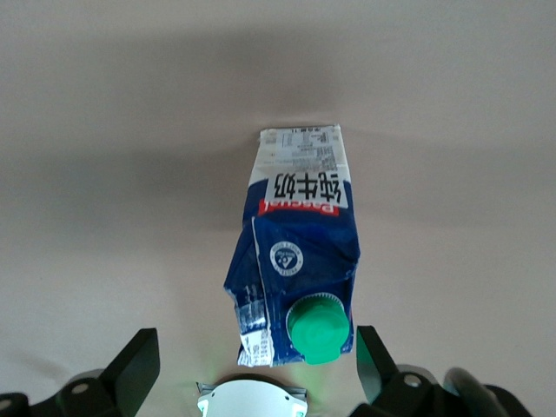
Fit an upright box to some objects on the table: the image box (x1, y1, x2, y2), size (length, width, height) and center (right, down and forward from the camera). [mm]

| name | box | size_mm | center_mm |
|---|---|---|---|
| blue milk carton | [224, 125, 360, 367] | [67, 66, 203] | [17, 2, 245] |

